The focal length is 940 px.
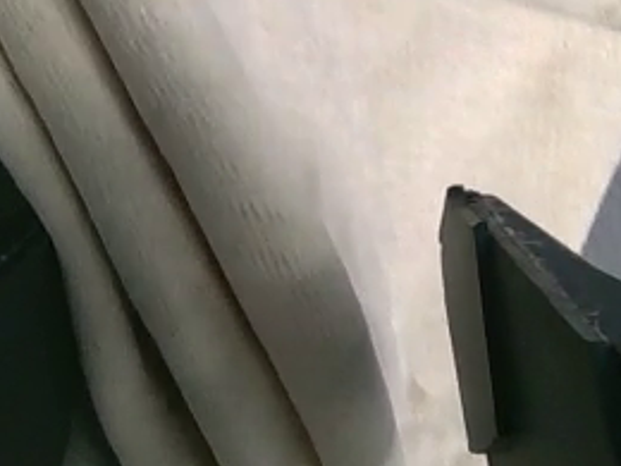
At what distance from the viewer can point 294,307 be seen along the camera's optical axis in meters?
0.145

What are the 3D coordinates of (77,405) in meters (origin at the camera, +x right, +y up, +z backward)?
(-0.037, -0.027, -0.150)

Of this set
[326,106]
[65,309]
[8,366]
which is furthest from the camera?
[326,106]

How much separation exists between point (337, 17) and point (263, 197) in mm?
82

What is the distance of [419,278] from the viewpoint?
22.2cm

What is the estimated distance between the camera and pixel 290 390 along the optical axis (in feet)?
0.503

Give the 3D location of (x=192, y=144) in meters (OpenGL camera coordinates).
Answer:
(-0.016, 0.012, -0.128)

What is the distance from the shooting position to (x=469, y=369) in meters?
0.145

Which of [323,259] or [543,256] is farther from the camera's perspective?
[323,259]

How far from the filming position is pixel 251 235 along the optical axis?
13.6 centimetres

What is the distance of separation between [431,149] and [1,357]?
135mm

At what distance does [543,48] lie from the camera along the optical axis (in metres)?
0.255

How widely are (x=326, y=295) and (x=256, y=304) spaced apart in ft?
0.036

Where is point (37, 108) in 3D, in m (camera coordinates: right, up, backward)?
(-0.037, 0.017, -0.124)

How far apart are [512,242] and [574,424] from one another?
0.031m

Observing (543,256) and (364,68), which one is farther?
(364,68)

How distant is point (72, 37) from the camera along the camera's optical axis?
0.120 meters

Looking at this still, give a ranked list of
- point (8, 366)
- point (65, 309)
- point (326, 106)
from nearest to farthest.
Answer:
point (8, 366) → point (65, 309) → point (326, 106)

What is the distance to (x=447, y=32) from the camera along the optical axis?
0.233 metres

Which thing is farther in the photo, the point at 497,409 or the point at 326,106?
the point at 326,106

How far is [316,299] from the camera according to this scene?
0.146 meters

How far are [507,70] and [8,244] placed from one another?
16.5 centimetres

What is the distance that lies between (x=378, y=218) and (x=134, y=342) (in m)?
0.079
